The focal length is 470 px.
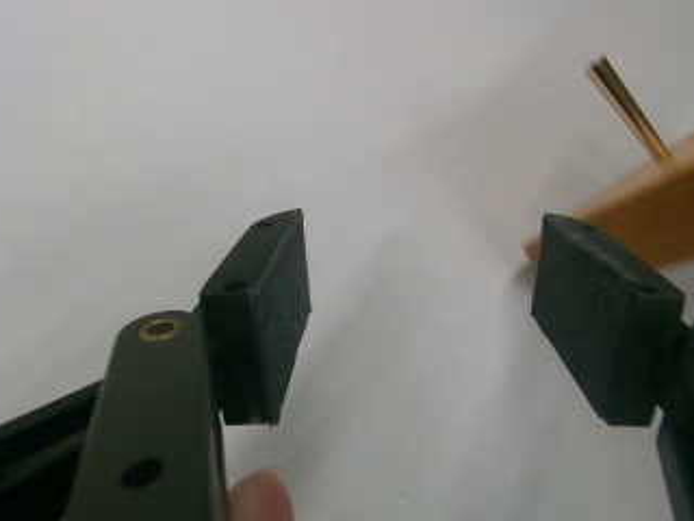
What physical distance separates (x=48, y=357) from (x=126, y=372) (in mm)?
80

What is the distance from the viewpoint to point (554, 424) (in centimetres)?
13.4

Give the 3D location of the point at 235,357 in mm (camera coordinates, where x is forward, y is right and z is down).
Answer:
(80, -18, 16)

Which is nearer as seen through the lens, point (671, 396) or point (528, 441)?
point (671, 396)

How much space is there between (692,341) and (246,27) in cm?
21.1

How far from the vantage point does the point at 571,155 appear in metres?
0.192

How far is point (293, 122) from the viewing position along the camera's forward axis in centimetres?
18.6

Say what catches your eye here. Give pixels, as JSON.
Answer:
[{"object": "thin brass pin", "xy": [630, 107]}]

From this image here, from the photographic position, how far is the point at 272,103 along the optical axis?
0.625ft

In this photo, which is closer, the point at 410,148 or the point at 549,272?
the point at 549,272

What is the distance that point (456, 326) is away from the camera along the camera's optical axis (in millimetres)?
147

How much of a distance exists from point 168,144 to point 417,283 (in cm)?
10.1

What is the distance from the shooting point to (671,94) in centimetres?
22.1

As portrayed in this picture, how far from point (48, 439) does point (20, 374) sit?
2.78 inches

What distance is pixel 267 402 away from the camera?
8.2 cm

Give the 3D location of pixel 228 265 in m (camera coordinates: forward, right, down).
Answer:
(0.086, -0.021, 0.001)

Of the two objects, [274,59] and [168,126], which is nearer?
[168,126]

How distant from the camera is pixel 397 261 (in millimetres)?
158
